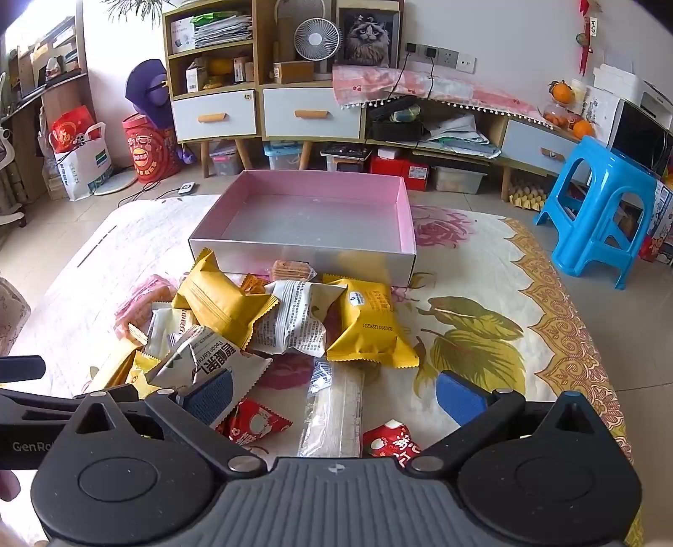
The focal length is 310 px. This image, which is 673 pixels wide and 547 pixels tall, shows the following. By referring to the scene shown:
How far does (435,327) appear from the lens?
305mm

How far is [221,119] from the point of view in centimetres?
100.8

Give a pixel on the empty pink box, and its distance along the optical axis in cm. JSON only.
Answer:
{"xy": [311, 219], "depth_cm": 43.3}

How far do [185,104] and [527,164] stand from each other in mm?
1396

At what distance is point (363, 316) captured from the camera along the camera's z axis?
24.9 centimetres

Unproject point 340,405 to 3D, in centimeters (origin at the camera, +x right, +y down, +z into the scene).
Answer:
(0.2, 7.8, 21.9)

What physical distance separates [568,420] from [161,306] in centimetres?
34.9

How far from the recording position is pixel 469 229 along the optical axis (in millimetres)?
436

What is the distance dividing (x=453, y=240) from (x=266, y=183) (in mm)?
298

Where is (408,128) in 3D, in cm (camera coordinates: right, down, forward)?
(25.7, -61.8, 100.3)

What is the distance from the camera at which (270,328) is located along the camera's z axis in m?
0.257

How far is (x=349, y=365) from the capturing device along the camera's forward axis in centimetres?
24.7

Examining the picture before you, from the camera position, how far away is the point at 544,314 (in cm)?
31.8

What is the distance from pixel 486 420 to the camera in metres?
0.072

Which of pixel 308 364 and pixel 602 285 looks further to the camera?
pixel 602 285

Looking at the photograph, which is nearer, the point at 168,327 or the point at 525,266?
the point at 168,327

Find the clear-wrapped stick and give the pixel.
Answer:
[335,412]

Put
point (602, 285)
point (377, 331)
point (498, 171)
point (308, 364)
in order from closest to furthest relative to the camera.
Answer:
point (377, 331)
point (308, 364)
point (602, 285)
point (498, 171)

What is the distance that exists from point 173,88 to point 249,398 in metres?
1.298
